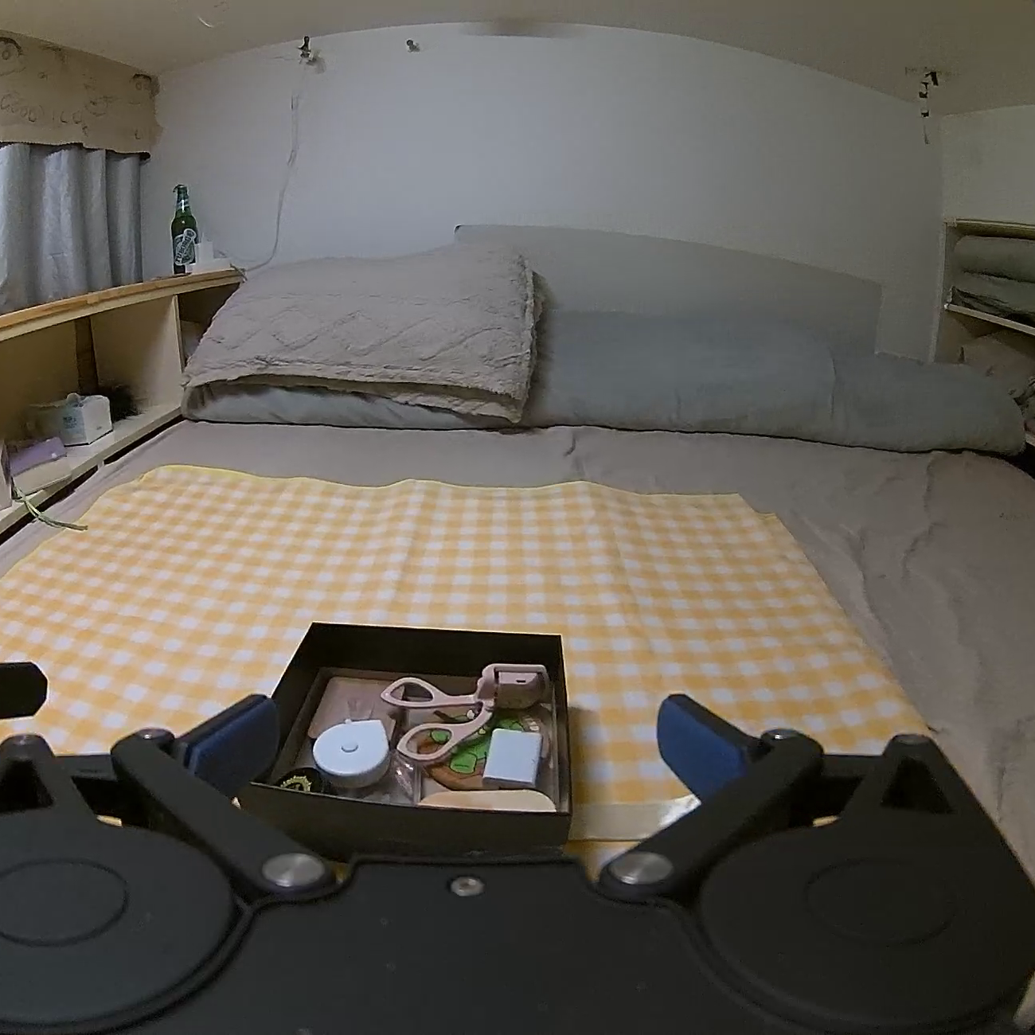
Query: Mirror the photo across its vertical centre line. From the pink eyelash curler, which way is the green bottle at <185, 232> now, right or left?
Result: right
Query: If the items were numbered upward starting from the bottom of the picture, which of the pink eyelash curler or the green bottle at <185, 232> gets the larger number?
Result: the green bottle
Query: In 'from the camera, the green bottle at <185, 232> is on the ___ of the white round tape measure', which option is correct, right or left?
Result: left
Query: Suppose a robot must pull the white round tape measure, not push it, so it ends up further off-centre in the image. Which side of the white round tape measure should the gripper hold, right or left?
Result: left
Query: First claim: the pink eyelash curler is nearer the camera than the green bottle at <185, 232>. Second claim: the green bottle at <185, 232> is nearer the camera than the pink eyelash curler. Which is true, the first claim or the second claim?
Result: the first claim
